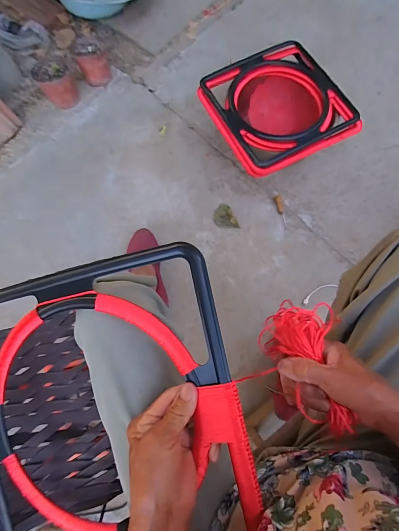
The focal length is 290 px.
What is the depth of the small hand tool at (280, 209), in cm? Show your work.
Edges: (274, 195), (286, 228)
Real span across the view ≈ 10.2 cm
Apparent span = √((286 − 274)² + (228 − 195)²) = 35 px
Distance = focal length × real span ÷ apparent span = 290 × 10.2 ÷ 35 = 84.5 cm
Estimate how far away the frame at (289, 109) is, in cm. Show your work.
Edges: (222, 136), (334, 83)
Real span across the view ≈ 34.1 cm
Apparent span = √((334 − 222)² + (136 − 83)²) = 124 px
Distance = focal length × real span ÷ apparent span = 290 × 34.1 ÷ 124 = 79.8 cm
